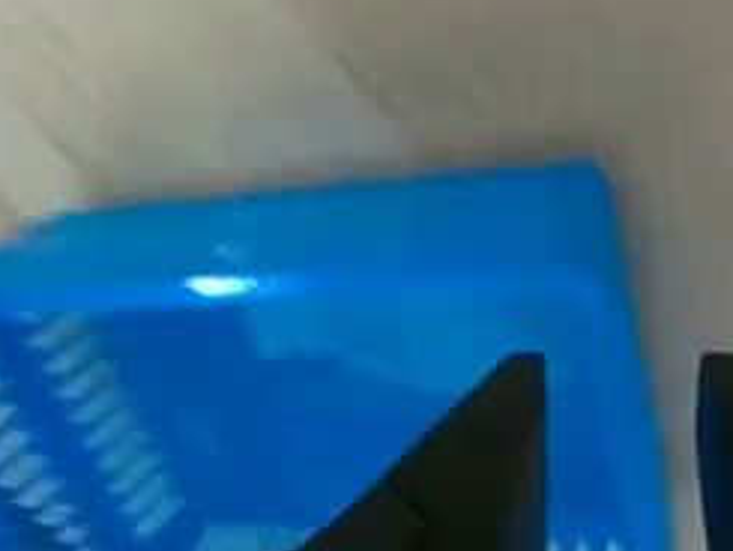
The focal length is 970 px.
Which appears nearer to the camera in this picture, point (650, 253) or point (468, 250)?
point (468, 250)

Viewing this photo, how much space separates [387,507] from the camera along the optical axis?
0.068 metres

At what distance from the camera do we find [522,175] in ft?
0.566

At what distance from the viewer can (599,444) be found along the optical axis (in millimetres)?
200

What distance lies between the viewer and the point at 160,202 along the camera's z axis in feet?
0.722

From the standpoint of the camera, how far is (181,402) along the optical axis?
0.235 meters

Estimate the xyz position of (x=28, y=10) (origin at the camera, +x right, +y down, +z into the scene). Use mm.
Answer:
(-66, -53, 206)

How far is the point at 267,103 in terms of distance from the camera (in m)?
0.193

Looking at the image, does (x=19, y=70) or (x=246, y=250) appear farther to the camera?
(x=19, y=70)

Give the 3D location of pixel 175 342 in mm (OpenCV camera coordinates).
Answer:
(-41, 15, 227)

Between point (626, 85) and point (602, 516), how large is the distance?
0.100m

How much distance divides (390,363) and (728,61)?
0.098 m

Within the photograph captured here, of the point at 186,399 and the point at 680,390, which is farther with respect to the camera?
the point at 186,399

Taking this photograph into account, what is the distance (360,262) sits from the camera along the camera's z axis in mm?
150

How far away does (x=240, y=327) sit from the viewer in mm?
220

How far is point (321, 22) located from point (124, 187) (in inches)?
2.67

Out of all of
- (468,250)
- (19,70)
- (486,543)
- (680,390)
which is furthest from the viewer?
(19,70)

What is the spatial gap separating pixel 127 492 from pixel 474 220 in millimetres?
119

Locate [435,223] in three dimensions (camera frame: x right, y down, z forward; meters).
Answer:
(0.012, -0.009, 0.160)

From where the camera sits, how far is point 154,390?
0.234 m

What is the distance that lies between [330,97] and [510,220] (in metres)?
0.051

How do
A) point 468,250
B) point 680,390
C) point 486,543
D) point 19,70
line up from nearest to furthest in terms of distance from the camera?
point 486,543, point 468,250, point 680,390, point 19,70

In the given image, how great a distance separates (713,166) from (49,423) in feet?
0.478
